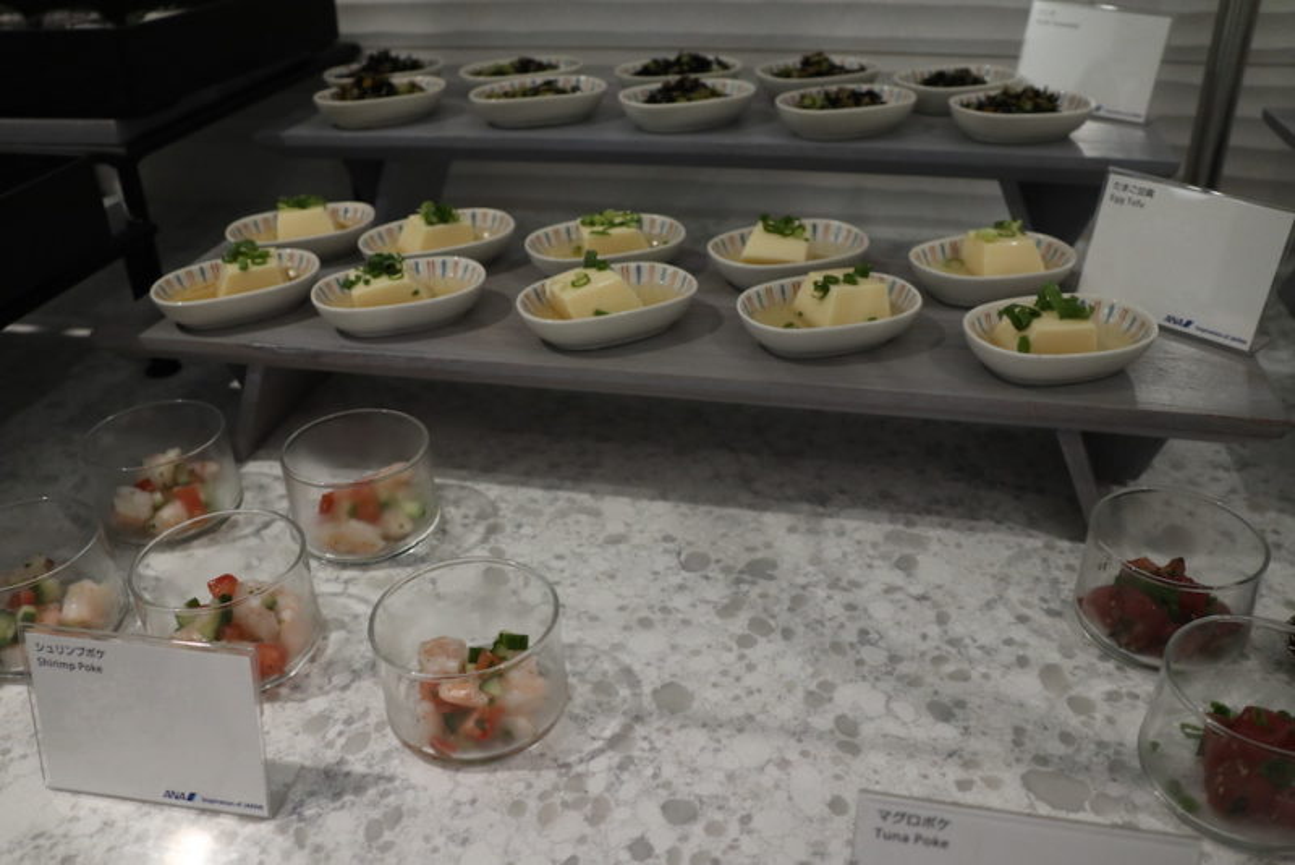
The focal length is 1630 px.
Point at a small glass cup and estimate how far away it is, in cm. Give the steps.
Pixel: (470, 660)
Edge pixels: (462, 559), (479, 762)
Apparent size = √((479 - 462)² + (762 - 559)²) = 204 px
Physical size ≈ 8.6 cm
Distance = focal length · physical size / apparent size = 1630 · 8.6 / 204 = 68.7 cm
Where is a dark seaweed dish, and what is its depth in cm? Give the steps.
Pixel: (682, 65)
Edge pixels: (633, 72), (730, 65)
Apparent size = √((730 - 633)² + (72 - 65)²) = 97 px
Physical size ≈ 6.2 cm
Distance = focal length · physical size / apparent size = 1630 · 6.2 / 97 = 104.2 cm
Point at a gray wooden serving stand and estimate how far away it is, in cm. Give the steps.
Pixel: (745, 370)
Edge pixels: (106, 329), (1279, 402)
Apparent size = √((1279 - 106)² + (402 - 329)²) = 1175 px
Physical size ≈ 58.6 cm
Distance = focal length · physical size / apparent size = 1630 · 58.6 / 1175 = 81.3 cm
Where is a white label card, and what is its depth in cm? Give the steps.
Pixel: (148, 720)
Edge pixels: (31, 677), (264, 762)
Apparent size = √((264 - 31)² + (762 - 677)²) = 248 px
Physical size ≈ 10.1 cm
Distance = focal length · physical size / apparent size = 1630 · 10.1 / 248 = 66.4 cm
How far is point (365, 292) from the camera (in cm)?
84.6
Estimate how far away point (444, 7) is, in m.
1.164
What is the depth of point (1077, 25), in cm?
94.6
